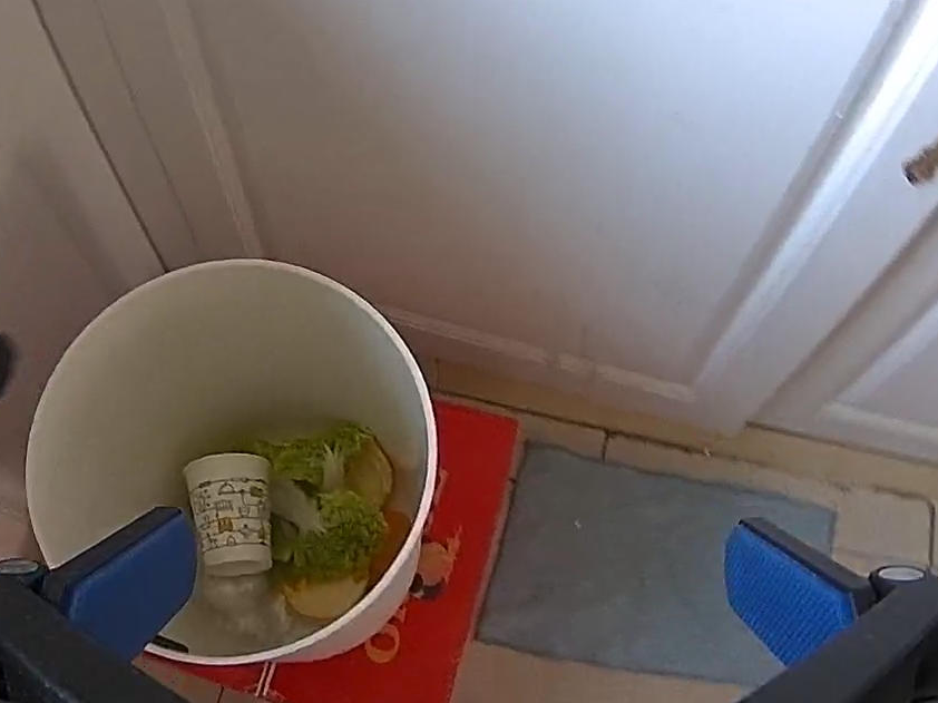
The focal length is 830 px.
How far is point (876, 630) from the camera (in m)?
0.075
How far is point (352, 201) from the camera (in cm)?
65.7
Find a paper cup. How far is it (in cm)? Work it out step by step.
Position in the image: (227, 485)
Endpoints: (226, 452), (229, 575)
Size in pixels = sqrt((229 - 226)^2 + (575 - 452)^2) = 123 px
Physical size ≈ 9.5 cm
Depth = focal length * physical size / size in pixels = 830 * 9.5 / 123 = 64.1 cm
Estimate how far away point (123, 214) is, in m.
0.748
